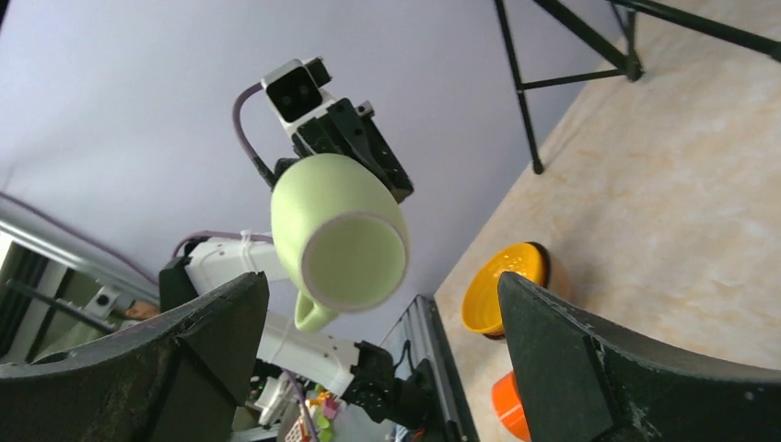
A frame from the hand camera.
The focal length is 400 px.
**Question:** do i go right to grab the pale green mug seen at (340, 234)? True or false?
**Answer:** false

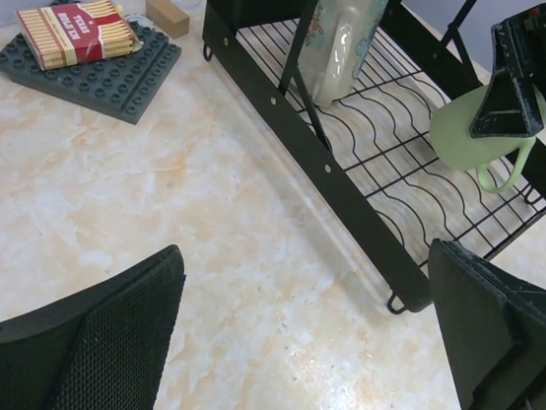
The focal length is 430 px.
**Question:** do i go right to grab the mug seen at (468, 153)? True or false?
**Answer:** true

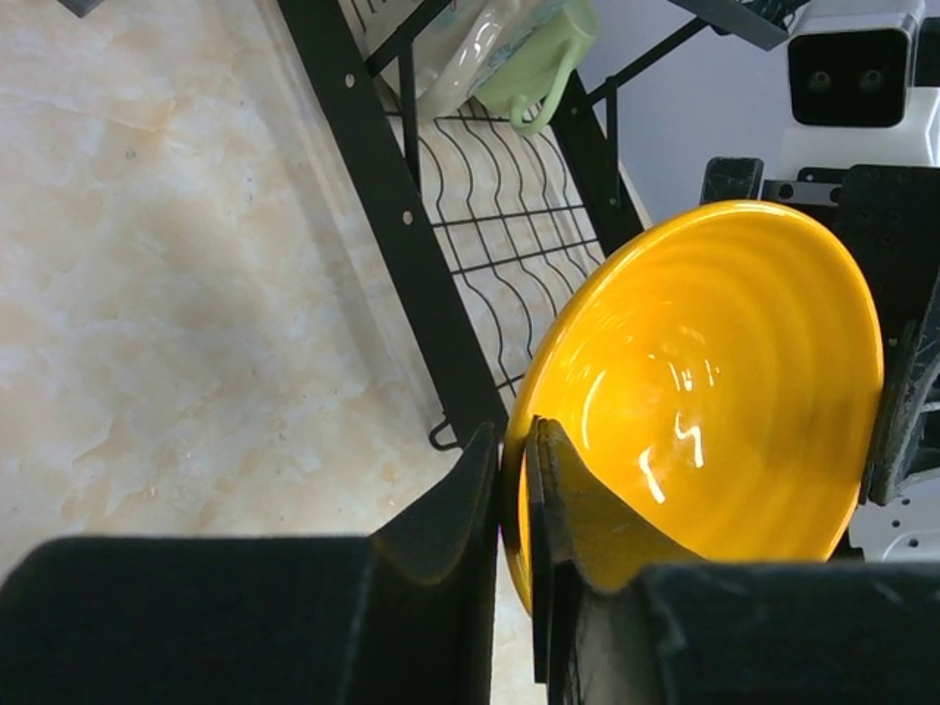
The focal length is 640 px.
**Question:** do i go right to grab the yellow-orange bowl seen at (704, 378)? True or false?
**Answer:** true

